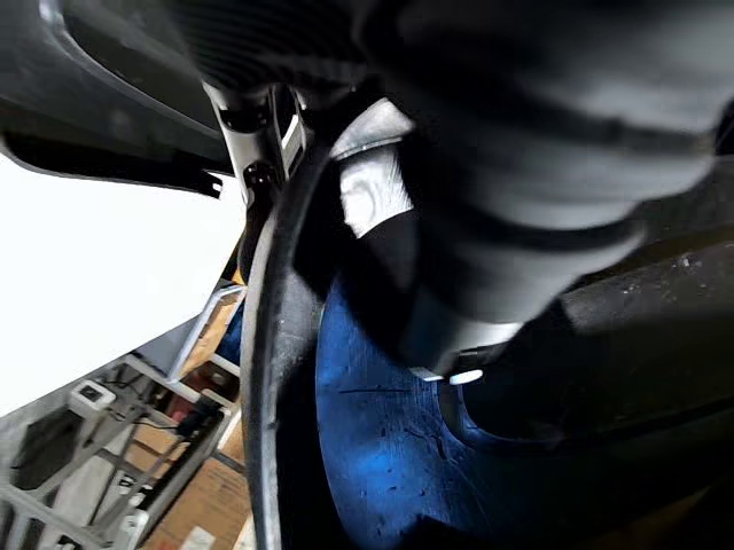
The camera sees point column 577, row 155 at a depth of 0.047 meters.
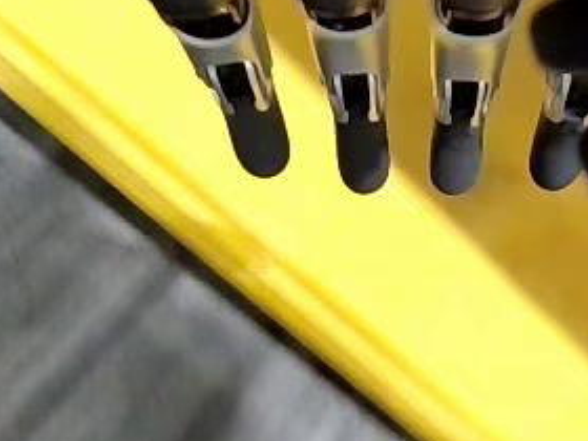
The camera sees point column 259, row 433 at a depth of 0.579 meters.
